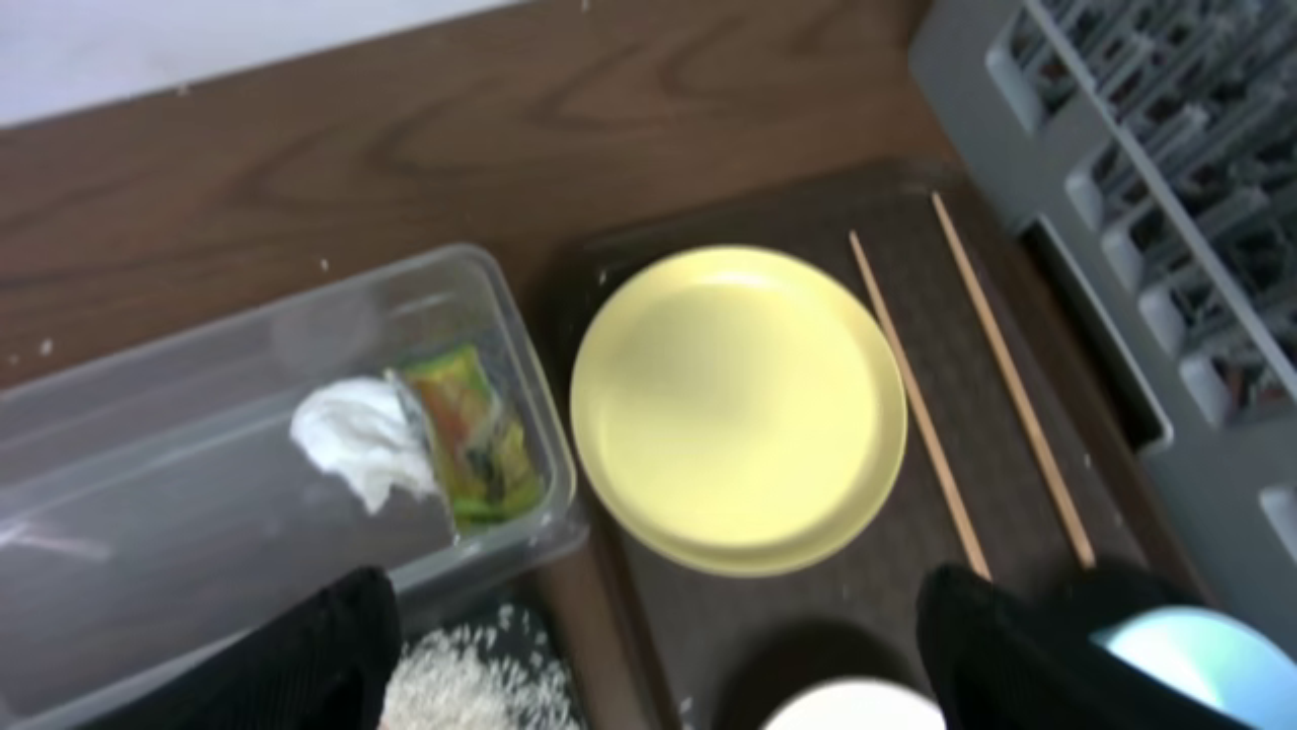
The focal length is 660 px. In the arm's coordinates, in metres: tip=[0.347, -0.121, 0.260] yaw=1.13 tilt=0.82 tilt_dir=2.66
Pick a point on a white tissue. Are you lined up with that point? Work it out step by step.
White tissue: at (353, 434)
Going straight down, the gripper lands at: (621, 613)
Gap right in the picture ≈ -0.138 m
Gap up in the picture ≈ 0.082 m
Picture right, in the arm's axes = (cos(yaw), sin(yaw)) = (cos(1.13), sin(1.13)) = (0.427, 0.904)
Picture up, in the arm's axes = (-sin(yaw), cos(yaw)) = (-0.904, 0.427)
Move = gap right × picture right + gap up × picture up = -0.138 × (0.427, 0.904) + 0.082 × (-0.904, 0.427) = (-0.133, -0.090) m
Target = tip + move = (0.347, -0.121) + (-0.133, -0.090) = (0.214, -0.211) m
Distance to move = √((-0.133)² + (-0.090)²) = 0.161 m
Lined up (within 0.02 m)? 0.161 ≥ 0.02, so no
